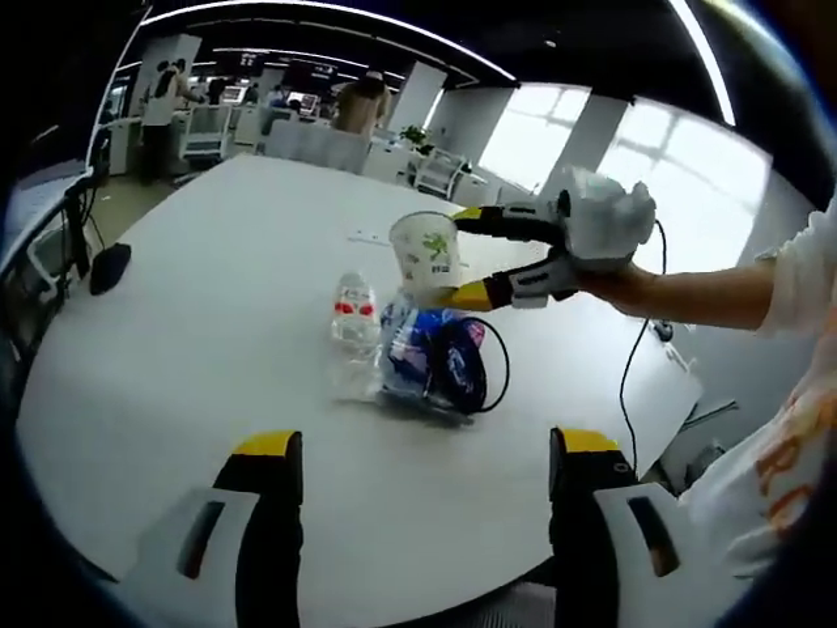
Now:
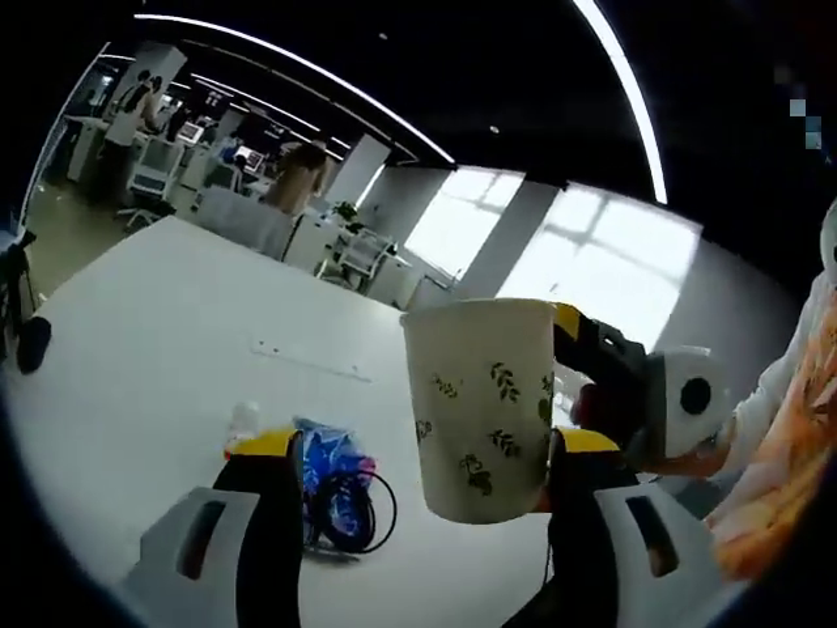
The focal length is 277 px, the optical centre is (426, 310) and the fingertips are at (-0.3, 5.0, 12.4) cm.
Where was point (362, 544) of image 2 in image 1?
[479, 402]
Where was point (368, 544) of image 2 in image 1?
[484, 402]
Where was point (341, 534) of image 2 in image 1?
[460, 391]
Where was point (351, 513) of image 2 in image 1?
[465, 371]
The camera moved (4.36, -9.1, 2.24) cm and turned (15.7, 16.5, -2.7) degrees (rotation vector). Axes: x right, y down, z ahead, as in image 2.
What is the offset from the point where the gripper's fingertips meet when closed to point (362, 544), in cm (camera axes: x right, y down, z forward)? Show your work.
Same point in image 1: (479, 402)
Lens distortion: too large to triangulate
Estimated depth ≈ 22.8 cm
Right of the camera ≈ -7.3 cm
Down from the camera ≈ 27.1 cm
Offset = (right, down, depth) - fingertips = (-7.3, 27.1, 22.8) - (-0.3, 5.0, 12.4) = (-7.0, 22.1, 10.4) cm
Between the fingers? no
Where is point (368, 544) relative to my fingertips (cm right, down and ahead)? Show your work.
Same point in image 1: (484, 402)
Lens distortion: too large to triangulate
Estimated depth ≈ 23.4 cm
Right of the camera ≈ -6.9 cm
Down from the camera ≈ 27.7 cm
Offset = (right, down, depth) - fingertips = (-6.9, 27.7, 23.4) - (-0.3, 5.0, 12.4) = (-6.6, 22.7, 11.0) cm
Between the fingers? no
